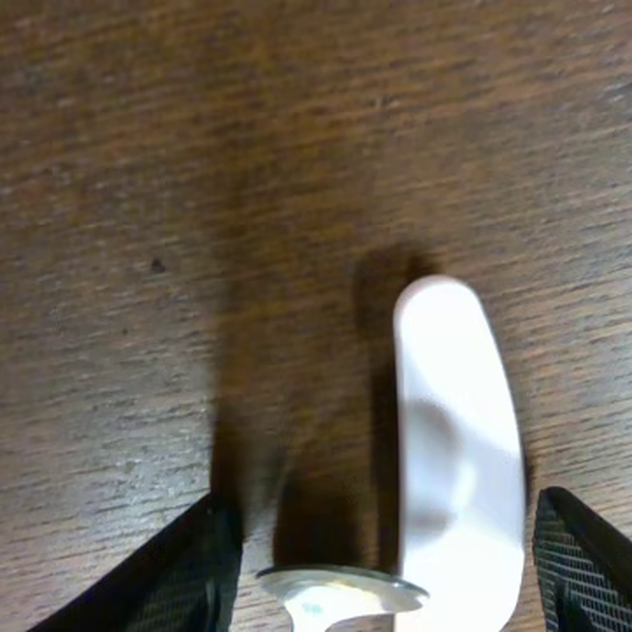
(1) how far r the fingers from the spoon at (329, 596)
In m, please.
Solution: approx. 0.017 m
